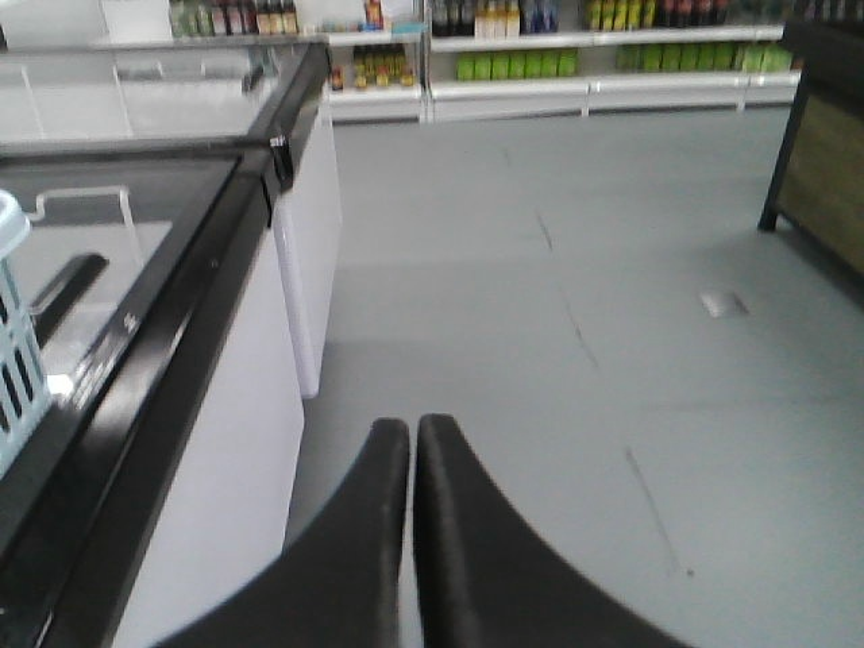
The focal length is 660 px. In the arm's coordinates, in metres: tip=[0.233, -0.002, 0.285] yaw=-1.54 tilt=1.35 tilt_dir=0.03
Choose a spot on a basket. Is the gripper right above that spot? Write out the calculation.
Basket: pixel (24, 398)
Where the gripper would land: below the picture
Gap right in the picture ≈ -0.245 m
Gap up in the picture ≈ 0.234 m
Picture right, in the arm's axes = (cos(yaw), sin(yaw)) = (cos(-1.54), sin(-1.54)) = (0.031, -1.000)
Picture up, in the arm's axes = (-sin(yaw), cos(yaw)) = (1.000, 0.031)
Move = gap right * picture right + gap up * picture up = -0.245 * (0.031, -1.000) + 0.234 * (1.000, 0.031) = (0.226, 0.252) m
Goal = tip + move = (0.233, -0.002) + (0.226, 0.252) = (0.459, 0.250) m
Distance to move = sqrt(0.226^2 + 0.252^2) = 0.338 m
Lined up (within 0.02 m)? 0.338 >= 0.02, so no
